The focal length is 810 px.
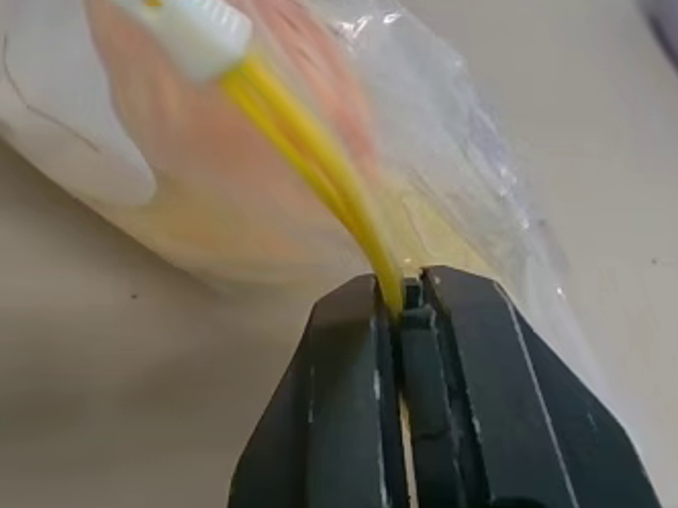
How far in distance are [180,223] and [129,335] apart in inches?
0.88

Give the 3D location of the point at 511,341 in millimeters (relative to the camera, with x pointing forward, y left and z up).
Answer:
(75, -16, -8)

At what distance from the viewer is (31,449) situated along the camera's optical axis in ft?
0.372

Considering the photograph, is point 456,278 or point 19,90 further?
point 19,90

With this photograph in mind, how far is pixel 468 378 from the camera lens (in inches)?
2.79

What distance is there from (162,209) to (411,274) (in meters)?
0.041

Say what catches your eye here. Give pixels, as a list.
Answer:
- clear plastic bag (195,72)

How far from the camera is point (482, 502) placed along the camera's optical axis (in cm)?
6.3

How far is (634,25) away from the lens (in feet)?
1.334

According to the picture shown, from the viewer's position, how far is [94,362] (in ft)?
0.417

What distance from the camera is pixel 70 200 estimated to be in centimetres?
13.7

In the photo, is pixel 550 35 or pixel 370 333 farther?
pixel 550 35

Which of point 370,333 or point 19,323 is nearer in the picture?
point 370,333

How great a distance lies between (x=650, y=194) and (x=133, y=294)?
23.4 centimetres

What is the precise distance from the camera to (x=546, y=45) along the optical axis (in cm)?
31.3

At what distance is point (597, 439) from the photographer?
0.067 metres

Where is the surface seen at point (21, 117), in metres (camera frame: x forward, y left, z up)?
(0.114, 0.045, 0.020)

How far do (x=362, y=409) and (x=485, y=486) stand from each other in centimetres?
1.2
